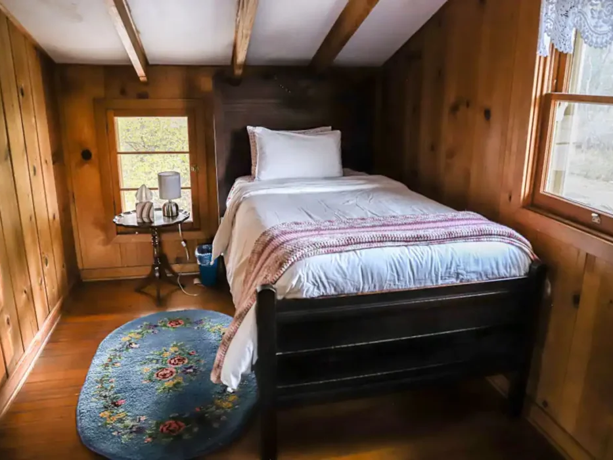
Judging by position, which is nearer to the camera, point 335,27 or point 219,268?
point 335,27

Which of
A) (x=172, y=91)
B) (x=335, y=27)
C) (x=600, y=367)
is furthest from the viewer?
(x=172, y=91)

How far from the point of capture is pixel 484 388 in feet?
7.68

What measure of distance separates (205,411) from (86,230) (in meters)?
2.00

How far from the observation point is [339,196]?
8.93ft

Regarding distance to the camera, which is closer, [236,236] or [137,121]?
[236,236]

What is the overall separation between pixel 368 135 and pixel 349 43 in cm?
71

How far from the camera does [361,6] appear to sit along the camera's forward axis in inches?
100

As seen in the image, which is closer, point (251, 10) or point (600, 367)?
point (600, 367)

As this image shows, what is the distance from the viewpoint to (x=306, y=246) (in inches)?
68.5

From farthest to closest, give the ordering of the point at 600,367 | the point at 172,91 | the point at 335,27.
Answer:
1. the point at 172,91
2. the point at 335,27
3. the point at 600,367

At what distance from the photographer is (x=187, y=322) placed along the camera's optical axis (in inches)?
116

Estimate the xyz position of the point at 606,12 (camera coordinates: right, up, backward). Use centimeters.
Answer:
(96, 69, -156)

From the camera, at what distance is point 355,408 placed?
7.24 ft

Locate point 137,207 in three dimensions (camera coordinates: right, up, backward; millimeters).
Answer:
(-1092, 147, -3198)

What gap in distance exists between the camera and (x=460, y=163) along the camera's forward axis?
2.68 meters

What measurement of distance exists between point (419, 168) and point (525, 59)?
1168mm

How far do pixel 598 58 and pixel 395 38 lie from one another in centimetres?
157

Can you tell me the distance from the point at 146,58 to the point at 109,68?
28cm

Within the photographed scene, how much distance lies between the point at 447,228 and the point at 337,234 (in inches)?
17.6

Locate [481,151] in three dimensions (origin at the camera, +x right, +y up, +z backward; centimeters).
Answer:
(88, 40, -248)

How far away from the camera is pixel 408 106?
3.29 meters

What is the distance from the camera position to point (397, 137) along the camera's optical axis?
11.3ft
